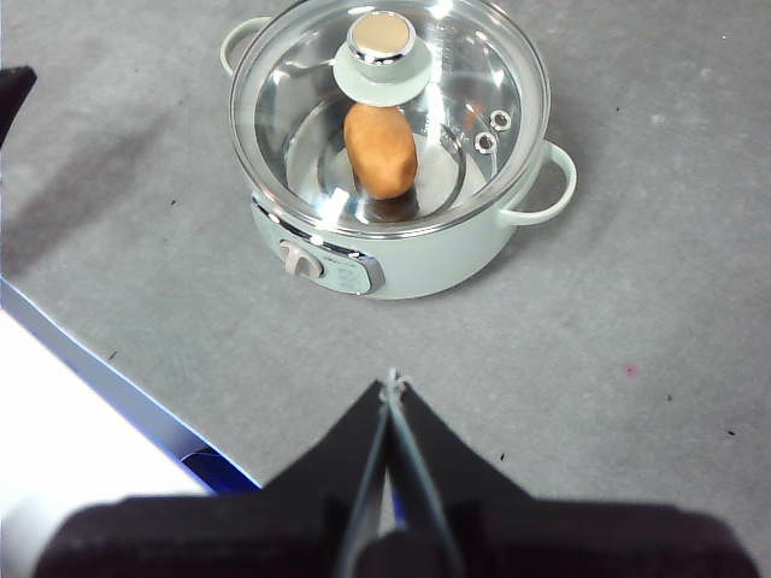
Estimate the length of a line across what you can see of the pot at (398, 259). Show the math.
True size ≈ 23.3 cm
Edges: (247, 181), (550, 95)
Size in pixels = √((550 - 247)² + (181 - 95)²) = 315 px
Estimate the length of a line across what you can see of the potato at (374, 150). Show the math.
True size ≈ 5.5 cm
Edges: (349, 156), (415, 142)
Size in pixels = √((415 - 349)² + (156 - 142)²) = 67 px
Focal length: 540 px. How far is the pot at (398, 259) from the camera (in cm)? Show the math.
Distance = focal length · true size / size in pixels = 540 · 23.3 / 315 = 39.9 cm
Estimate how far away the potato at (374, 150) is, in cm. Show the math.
Distance = focal length · true size / size in pixels = 540 · 5.5 / 67 = 44.3 cm
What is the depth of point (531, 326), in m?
0.483
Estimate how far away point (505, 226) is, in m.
0.426
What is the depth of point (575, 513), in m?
0.057
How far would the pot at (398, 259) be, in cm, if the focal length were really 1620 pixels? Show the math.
Distance = focal length · true size / size in pixels = 1620 · 23.3 / 315 = 119.8 cm
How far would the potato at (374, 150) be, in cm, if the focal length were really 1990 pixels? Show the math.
Distance = focal length · true size / size in pixels = 1990 · 5.5 / 67 = 163.4 cm
